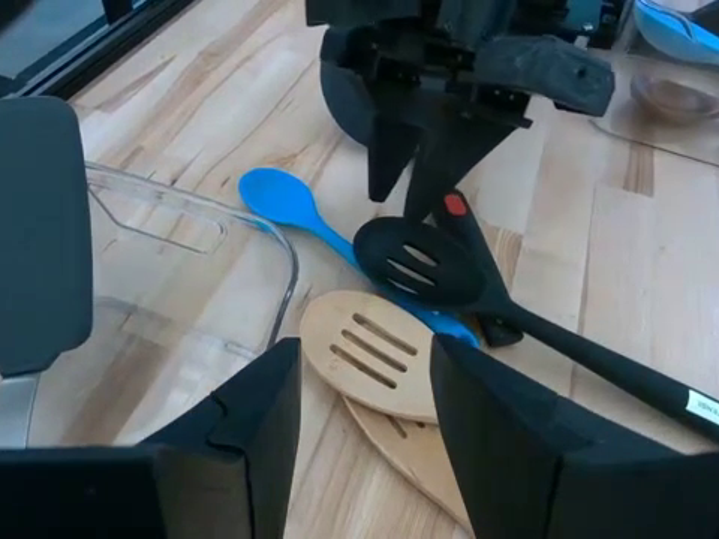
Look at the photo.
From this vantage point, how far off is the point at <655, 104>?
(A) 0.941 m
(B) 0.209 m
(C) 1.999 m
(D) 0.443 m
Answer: (D) 0.443 m
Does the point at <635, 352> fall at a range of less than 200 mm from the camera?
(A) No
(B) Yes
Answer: (A) No
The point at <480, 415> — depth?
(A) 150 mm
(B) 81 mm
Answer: (B) 81 mm
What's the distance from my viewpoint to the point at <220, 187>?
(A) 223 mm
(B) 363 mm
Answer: (B) 363 mm
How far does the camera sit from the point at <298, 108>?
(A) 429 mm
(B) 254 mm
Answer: (A) 429 mm
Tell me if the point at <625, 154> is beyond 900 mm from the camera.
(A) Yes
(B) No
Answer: (B) No
